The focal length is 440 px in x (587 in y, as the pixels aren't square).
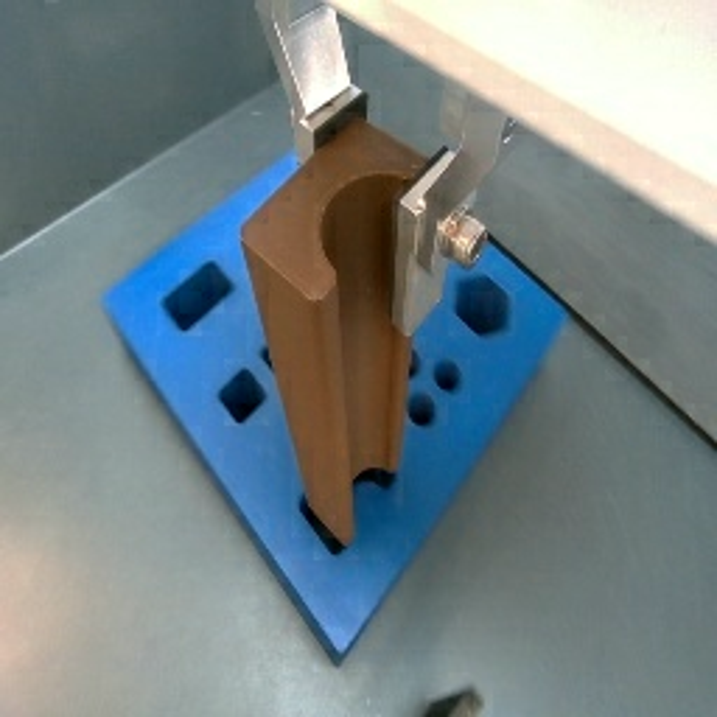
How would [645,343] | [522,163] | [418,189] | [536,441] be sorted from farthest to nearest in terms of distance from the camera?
1. [522,163]
2. [645,343]
3. [536,441]
4. [418,189]

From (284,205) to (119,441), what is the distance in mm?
239

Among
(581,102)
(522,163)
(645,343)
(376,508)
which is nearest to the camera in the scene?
(581,102)

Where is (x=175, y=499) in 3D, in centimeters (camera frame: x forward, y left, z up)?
(28.5, 11.5, -7.0)

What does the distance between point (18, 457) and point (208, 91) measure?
0.979 feet

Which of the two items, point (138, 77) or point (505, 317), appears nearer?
point (505, 317)

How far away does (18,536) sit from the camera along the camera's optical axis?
0.269 metres

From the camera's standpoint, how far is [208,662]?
0.811 ft

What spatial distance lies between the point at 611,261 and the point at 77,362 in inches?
16.34

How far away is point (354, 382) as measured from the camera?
0.613 feet

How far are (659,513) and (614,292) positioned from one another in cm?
12.9

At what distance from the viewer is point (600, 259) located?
34.7cm

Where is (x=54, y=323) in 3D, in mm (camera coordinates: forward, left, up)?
(336, 230, 20)

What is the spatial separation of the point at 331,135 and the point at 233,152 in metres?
0.336

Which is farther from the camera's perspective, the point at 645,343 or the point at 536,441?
the point at 645,343

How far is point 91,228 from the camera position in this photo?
1.243 ft

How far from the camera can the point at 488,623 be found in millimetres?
265

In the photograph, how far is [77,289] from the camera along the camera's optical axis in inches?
13.81

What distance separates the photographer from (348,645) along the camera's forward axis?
0.696 ft

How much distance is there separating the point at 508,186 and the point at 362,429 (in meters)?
0.255

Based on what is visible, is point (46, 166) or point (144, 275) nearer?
point (144, 275)

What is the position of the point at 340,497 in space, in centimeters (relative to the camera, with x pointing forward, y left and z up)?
(18.7, 0.4, -4.5)

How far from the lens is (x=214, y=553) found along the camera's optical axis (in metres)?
0.272
